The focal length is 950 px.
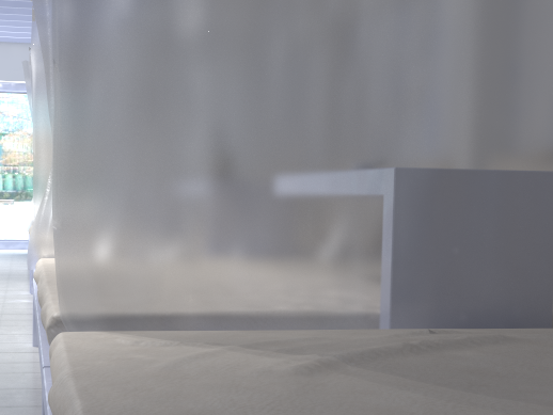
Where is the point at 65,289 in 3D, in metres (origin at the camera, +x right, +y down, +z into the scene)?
(-0.44, 0.17, 1.96)

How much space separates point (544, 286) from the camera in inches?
90.5

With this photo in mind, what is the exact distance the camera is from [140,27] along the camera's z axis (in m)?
2.04

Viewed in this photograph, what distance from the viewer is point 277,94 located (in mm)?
2103

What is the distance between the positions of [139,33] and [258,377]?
940 millimetres

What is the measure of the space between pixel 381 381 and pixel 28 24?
30.6 ft

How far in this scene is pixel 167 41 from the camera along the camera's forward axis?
2059mm

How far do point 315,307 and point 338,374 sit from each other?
0.73 metres

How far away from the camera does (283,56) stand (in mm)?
2120

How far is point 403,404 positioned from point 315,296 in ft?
2.92

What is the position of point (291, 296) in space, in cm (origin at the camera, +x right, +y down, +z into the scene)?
(3, 20, 215)

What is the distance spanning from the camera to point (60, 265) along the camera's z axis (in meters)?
1.96

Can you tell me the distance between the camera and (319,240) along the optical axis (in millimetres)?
2142

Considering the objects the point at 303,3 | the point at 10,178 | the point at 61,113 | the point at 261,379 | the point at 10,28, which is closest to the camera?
the point at 261,379

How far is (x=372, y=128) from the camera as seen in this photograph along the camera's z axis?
2.19m

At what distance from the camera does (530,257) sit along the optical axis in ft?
7.51

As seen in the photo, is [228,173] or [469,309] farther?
[469,309]

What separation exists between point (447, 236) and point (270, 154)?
1.52 ft

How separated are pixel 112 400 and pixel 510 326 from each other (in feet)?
4.22

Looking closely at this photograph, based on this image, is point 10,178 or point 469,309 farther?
point 10,178

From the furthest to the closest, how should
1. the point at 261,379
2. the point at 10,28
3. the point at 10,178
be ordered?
the point at 10,178 > the point at 10,28 > the point at 261,379

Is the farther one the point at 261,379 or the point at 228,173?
the point at 228,173

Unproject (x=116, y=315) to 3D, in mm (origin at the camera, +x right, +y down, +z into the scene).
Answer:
(-337, 228, 1974)
